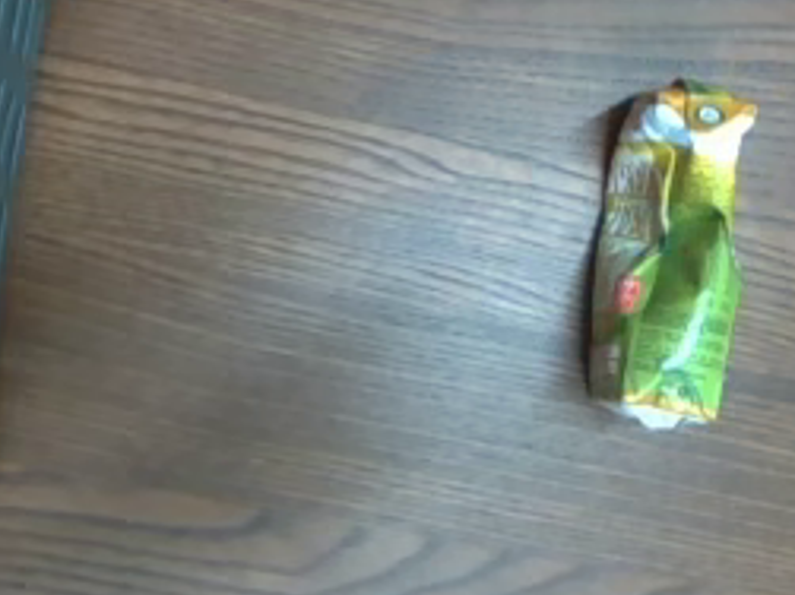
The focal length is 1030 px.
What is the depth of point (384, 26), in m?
0.43
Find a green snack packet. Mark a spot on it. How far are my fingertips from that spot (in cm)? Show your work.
Where the fingertips would meet: pixel (427, 585), depth: about 9.5 cm
Green snack packet: pixel (666, 276), depth: about 39.3 cm
Forward = object depth - fingertip depth = 39.3 - 9.5 = 29.8 cm
Right of the fingertips: about 8.8 cm
Down from the fingertips: about -1.3 cm
Total distance = sqrt(forward^2 + right^2 + down^2) = sqrt(29.8^2 + 8.8^2 + (-1.3)^2) = 31.1 cm
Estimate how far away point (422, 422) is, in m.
0.42
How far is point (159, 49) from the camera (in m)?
0.42
